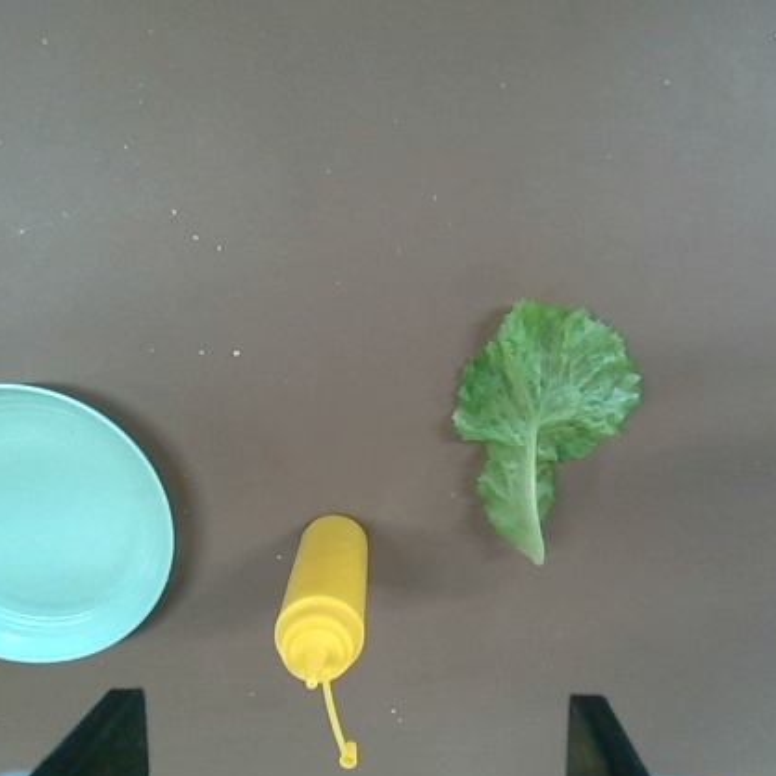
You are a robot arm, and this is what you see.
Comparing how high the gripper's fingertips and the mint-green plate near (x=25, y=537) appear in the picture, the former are lower.
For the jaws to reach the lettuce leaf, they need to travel 11 cm to the right, 6 cm up and 32 cm forward.
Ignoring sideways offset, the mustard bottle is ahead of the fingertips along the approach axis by 20 cm.
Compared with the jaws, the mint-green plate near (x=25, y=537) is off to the left.
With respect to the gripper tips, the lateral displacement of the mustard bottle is 3 cm to the left.
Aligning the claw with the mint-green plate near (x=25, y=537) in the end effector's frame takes 26 cm to the left and 4 cm down.
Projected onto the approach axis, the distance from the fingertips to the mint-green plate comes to 33 cm.
